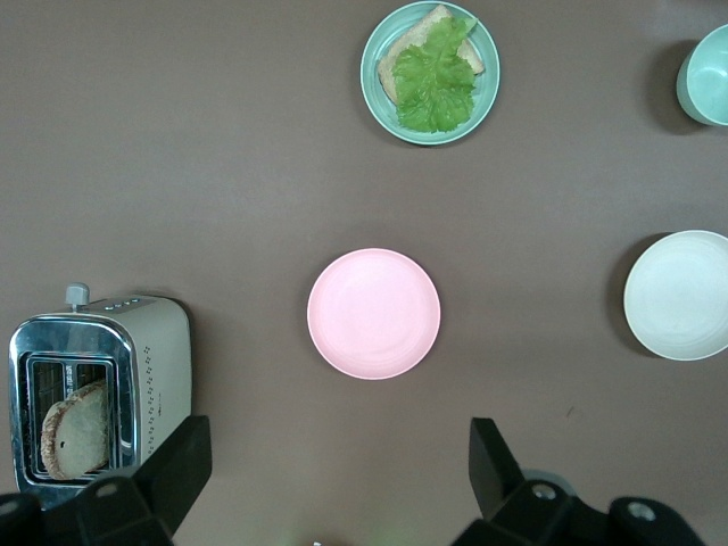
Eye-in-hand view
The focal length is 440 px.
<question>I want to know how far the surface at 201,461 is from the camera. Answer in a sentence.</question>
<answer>The distance from the camera to the surface at 201,461 is 14.4 cm.</answer>
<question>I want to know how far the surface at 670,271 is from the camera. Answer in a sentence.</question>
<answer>The distance from the camera to the surface at 670,271 is 66.4 cm.</answer>
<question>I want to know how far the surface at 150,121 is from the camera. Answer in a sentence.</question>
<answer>The distance from the camera to the surface at 150,121 is 65.8 cm.</answer>
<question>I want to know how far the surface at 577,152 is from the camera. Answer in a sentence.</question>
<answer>The distance from the camera to the surface at 577,152 is 66.0 cm.</answer>
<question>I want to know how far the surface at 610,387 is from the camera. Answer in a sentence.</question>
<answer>The distance from the camera to the surface at 610,387 is 69.5 cm.</answer>
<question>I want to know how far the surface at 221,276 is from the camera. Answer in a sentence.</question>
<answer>The distance from the camera to the surface at 221,276 is 68.2 cm.</answer>
